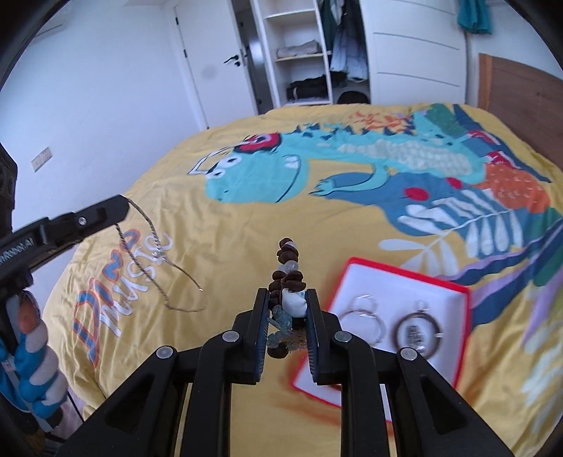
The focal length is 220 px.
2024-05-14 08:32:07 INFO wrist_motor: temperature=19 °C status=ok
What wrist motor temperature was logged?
19 °C

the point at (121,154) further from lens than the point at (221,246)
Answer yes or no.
Yes.

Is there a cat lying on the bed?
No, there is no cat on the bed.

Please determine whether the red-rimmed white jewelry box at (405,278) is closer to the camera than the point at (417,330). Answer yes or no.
No.

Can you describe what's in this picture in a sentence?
Black gripper fingers hold a beaded item over a bed with a colorful yellow printed cover, where a red-rimmed white box holds ring-shaped items, with another robot arm at the left and a white door and open wardrobe behind.

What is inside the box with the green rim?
The box's rim is red, not green; it holds ring-shaped items.

